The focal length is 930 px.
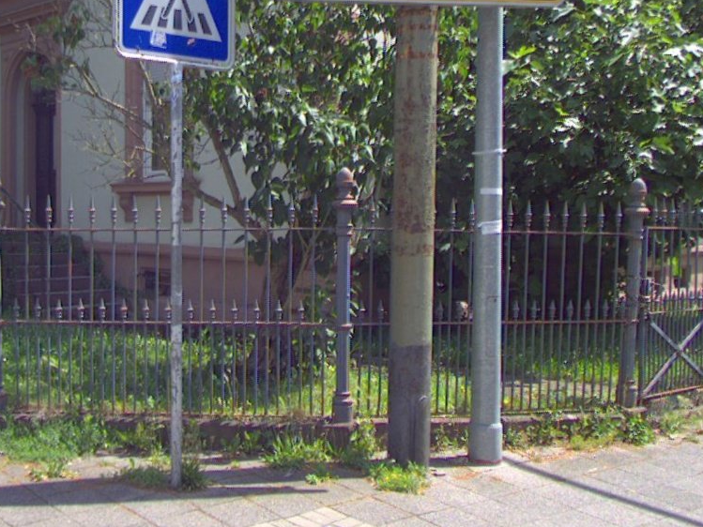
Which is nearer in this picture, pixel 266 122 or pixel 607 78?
pixel 266 122

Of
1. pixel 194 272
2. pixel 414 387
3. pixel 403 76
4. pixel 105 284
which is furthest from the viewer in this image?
pixel 105 284

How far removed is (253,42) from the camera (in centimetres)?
747

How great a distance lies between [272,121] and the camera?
658 cm

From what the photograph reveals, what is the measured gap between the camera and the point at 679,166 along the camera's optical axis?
1079 centimetres

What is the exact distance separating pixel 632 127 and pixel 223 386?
16.7 ft

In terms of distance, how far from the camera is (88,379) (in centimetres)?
624

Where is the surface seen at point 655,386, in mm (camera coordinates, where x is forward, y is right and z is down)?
(7359, 2108, 847)

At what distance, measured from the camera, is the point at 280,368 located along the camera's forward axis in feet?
24.2

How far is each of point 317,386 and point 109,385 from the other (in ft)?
5.11

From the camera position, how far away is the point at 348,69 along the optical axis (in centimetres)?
738

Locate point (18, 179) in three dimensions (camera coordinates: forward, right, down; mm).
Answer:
(14338, -5341, -1301)

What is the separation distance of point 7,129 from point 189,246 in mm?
4743

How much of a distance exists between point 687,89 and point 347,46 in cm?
388

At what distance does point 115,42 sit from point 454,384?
3.83 m

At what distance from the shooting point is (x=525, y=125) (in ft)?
34.0

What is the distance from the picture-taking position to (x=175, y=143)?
312 inches

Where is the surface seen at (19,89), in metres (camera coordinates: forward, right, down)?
(14.29, -5.30, -2.71)

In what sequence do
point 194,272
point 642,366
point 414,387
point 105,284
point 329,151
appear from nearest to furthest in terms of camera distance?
1. point 329,151
2. point 414,387
3. point 642,366
4. point 194,272
5. point 105,284

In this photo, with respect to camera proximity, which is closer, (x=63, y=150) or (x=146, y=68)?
(x=146, y=68)

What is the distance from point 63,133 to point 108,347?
6260mm

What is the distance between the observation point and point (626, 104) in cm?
949

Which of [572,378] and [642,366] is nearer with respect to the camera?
[572,378]
